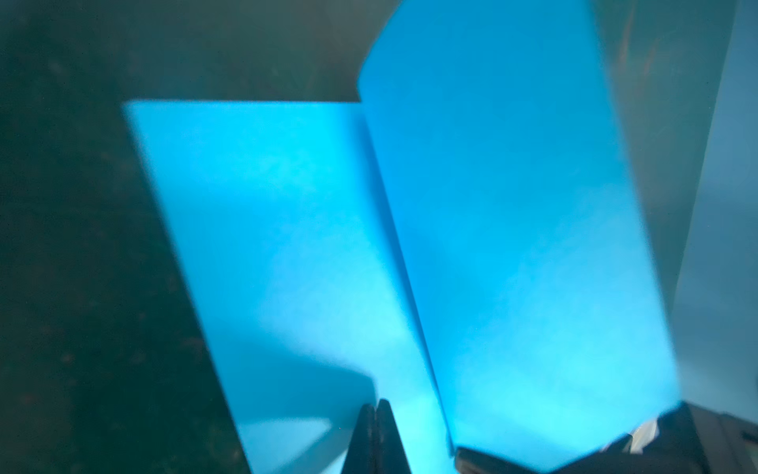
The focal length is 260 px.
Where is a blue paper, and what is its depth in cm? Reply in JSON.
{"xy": [267, 185], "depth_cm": 6.6}
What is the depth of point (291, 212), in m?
0.069
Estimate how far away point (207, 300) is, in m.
0.064
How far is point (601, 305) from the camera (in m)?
0.054
